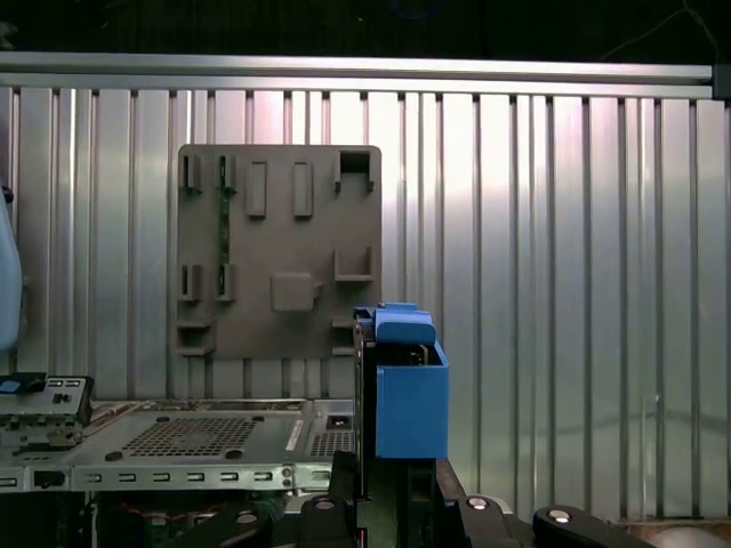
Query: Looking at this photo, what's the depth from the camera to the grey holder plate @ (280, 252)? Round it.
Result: Close to 46cm.
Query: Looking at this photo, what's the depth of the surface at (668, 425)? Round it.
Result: Close to 48cm.
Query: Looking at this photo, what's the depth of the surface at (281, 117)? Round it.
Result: Close to 47cm.
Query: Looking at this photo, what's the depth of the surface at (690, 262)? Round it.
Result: Close to 49cm.
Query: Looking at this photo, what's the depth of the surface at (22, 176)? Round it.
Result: Close to 46cm.
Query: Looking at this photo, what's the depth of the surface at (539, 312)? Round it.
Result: Close to 48cm.
